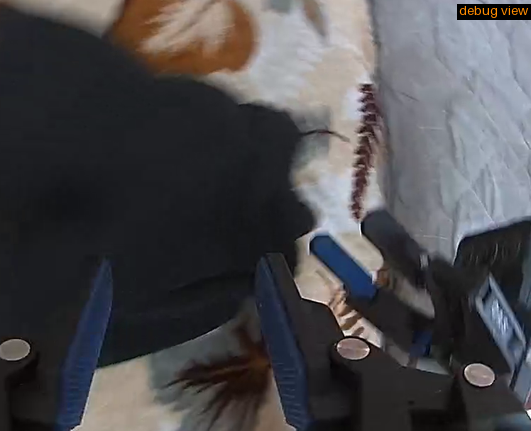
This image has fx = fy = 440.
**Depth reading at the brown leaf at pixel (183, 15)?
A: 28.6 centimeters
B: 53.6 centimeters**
A

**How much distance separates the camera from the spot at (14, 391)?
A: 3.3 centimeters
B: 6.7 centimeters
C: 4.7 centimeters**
B

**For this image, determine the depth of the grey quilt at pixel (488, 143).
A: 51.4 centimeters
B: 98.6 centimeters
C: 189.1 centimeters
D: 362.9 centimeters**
A

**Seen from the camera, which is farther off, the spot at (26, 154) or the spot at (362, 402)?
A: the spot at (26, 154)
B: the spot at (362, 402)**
A

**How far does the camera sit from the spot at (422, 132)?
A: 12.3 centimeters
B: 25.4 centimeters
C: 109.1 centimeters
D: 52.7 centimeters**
D

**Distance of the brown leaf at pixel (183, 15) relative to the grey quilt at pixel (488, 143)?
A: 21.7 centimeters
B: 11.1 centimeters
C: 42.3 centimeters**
C

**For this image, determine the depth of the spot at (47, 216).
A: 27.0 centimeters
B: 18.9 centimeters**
B

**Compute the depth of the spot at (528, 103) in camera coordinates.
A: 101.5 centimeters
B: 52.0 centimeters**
B

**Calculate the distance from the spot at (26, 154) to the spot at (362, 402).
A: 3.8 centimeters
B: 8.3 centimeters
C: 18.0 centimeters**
C

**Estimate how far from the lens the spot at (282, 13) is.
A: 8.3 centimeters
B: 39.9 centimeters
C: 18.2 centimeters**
B

